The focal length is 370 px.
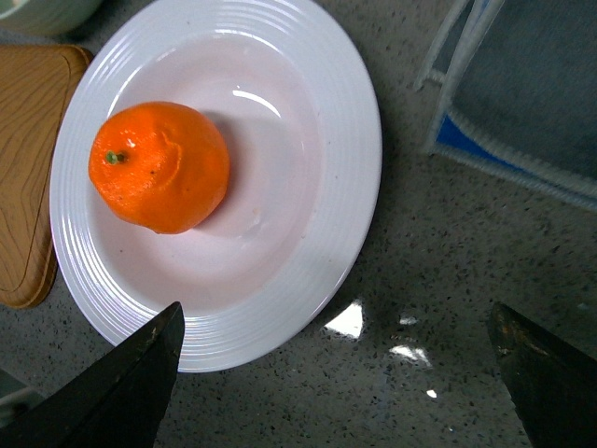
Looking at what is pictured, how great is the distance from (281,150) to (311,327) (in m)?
0.10

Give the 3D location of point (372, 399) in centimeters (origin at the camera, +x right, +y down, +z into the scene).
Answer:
(3.8, 8.8, 19.0)

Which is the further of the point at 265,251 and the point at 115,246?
the point at 115,246

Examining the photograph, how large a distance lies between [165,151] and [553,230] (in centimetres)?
18.6

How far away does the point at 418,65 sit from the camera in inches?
7.75

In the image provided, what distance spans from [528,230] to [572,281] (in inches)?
1.10

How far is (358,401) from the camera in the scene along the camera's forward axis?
193 millimetres

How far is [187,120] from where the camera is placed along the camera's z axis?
0.19m

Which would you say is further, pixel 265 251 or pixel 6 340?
pixel 6 340

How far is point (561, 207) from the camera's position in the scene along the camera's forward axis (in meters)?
0.17

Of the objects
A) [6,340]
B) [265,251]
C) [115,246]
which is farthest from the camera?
[6,340]

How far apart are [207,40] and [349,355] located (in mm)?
203

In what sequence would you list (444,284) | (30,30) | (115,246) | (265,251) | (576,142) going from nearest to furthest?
(576,142), (444,284), (265,251), (115,246), (30,30)

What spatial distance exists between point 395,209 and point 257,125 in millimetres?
97

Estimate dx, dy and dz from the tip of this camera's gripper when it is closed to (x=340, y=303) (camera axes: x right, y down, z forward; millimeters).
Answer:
(15, 18, 101)

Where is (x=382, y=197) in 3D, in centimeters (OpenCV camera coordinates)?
(4.5, -1.7, 19.8)

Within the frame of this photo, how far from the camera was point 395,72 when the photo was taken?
0.664 ft

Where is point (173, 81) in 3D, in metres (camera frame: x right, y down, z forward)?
(-0.083, -0.097, 0.244)

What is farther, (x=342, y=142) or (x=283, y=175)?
(x=283, y=175)

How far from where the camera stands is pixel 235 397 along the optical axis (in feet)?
0.72

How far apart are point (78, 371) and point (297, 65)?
258mm

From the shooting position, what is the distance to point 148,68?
240mm

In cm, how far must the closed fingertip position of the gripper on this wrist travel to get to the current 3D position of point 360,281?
10.1

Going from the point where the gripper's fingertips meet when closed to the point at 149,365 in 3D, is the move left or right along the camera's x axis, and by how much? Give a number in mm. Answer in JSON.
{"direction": "left", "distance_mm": 40}

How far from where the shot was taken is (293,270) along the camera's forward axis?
0.18 m

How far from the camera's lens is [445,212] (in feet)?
0.61

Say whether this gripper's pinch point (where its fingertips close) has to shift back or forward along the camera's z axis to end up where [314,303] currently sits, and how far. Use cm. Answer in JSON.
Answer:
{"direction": "forward", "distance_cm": 7.0}
